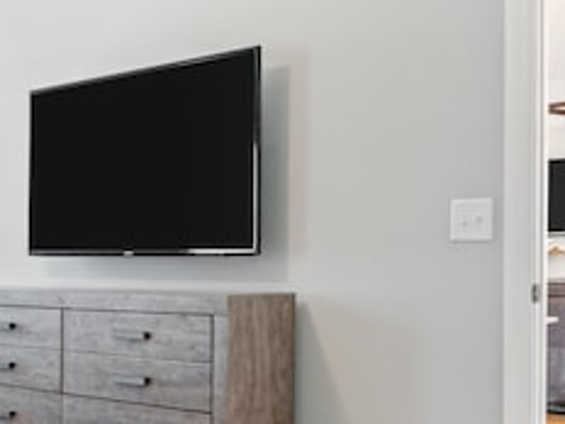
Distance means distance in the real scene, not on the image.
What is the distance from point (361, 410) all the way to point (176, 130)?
3.74ft

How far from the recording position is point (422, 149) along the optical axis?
2466mm

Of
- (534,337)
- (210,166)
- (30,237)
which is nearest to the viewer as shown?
(534,337)

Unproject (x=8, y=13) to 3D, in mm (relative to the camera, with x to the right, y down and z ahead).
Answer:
(-1244, -892, 3733)

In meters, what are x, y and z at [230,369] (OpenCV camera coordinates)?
(-0.15, 0.46, 2.33)

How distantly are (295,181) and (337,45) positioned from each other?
0.46m

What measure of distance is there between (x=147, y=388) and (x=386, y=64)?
1.25 meters

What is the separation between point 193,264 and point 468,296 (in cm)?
107

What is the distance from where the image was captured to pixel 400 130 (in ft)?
8.27

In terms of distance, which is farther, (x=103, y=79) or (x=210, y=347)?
(x=103, y=79)

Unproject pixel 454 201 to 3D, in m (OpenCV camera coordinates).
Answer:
(0.50, -0.03, 2.39)

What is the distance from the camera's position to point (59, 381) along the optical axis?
274 centimetres

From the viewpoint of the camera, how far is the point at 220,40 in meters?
2.97

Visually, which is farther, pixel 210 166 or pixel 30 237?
pixel 30 237

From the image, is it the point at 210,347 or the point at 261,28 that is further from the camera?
the point at 261,28

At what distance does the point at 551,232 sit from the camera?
8.67 metres

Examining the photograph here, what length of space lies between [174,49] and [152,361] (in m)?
1.24

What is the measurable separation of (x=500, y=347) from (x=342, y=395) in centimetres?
56

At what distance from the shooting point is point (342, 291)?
2.60 meters

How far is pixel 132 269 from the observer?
316 centimetres

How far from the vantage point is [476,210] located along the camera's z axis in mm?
2335

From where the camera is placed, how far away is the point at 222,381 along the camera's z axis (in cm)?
232

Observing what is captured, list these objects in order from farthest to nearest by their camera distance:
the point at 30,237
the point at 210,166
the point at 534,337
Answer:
1. the point at 30,237
2. the point at 210,166
3. the point at 534,337
